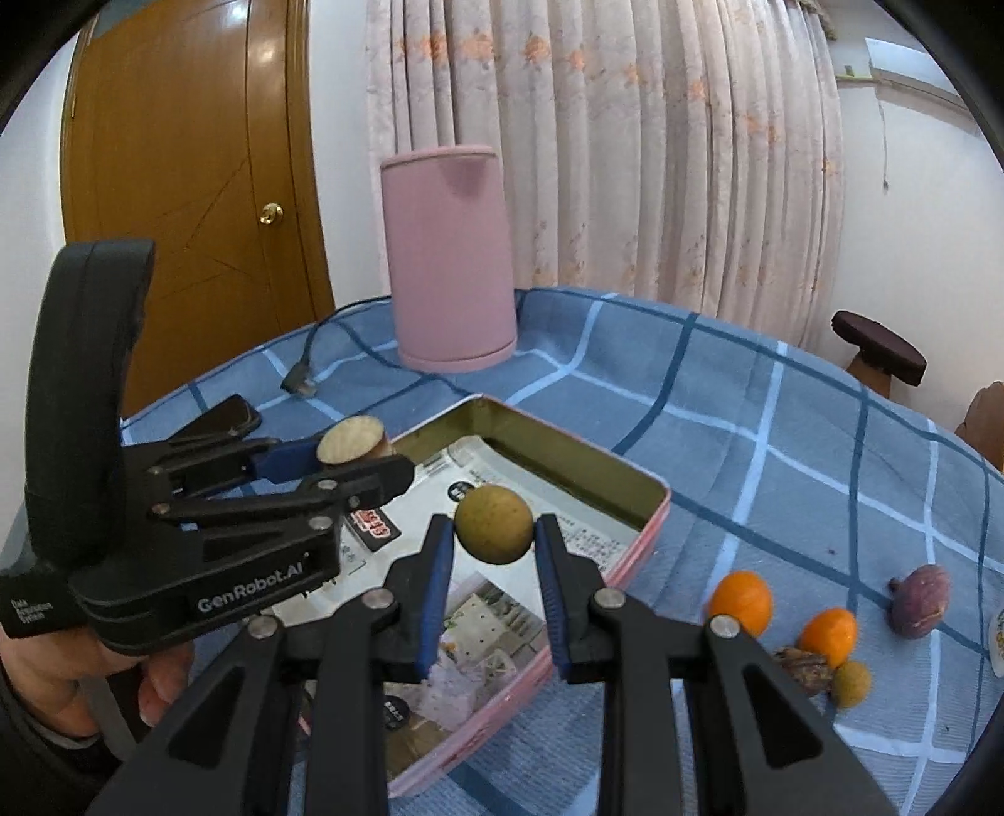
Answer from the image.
Q1. What's the minimum gripper opening that fits around the small tan fruit located at column 493, row 522? In inches, please.
A1. Roughly 1.0 inches

Q2. I want to know how far the round fruit located at column 740, row 596 is from the camera. In inches, please.
A2. Roughly 5.7 inches

Q3. I'm trying to figure out if the pink kettle located at column 444, row 199 or the small tan fruit located at column 493, row 522 is closer to the camera. Which?
A3. The small tan fruit

